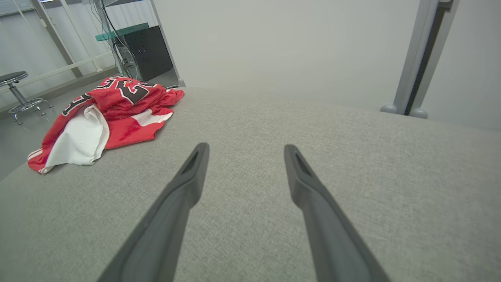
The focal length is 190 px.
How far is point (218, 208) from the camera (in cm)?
18.7
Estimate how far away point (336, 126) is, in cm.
27.6
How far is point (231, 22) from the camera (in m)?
0.685
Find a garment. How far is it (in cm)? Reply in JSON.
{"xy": [114, 118], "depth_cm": 33.6}
